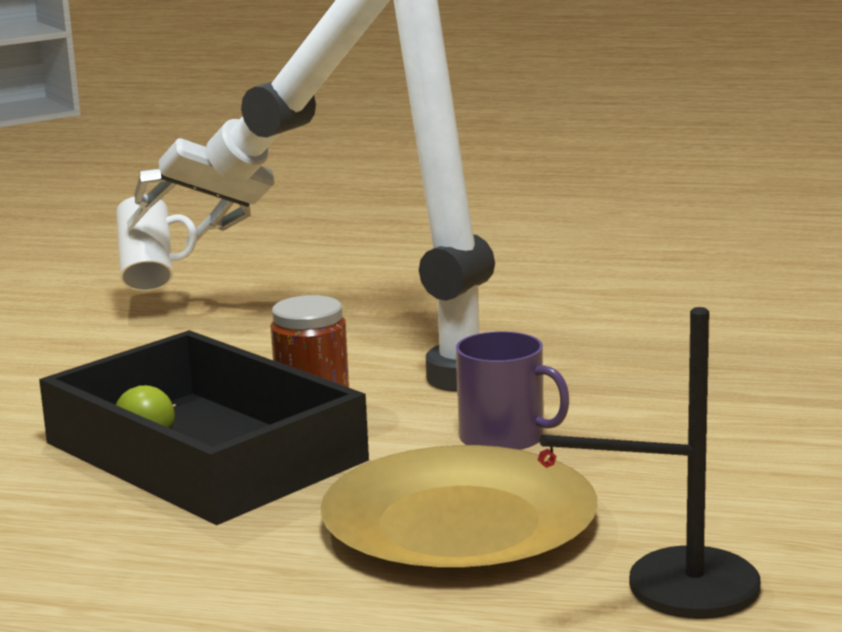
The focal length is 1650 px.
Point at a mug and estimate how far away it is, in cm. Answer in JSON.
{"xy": [504, 390], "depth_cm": 170.2}
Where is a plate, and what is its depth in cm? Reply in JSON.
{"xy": [458, 506], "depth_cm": 159.8}
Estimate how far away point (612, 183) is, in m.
2.731
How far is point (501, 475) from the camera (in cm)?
164.8
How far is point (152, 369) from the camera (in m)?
1.857
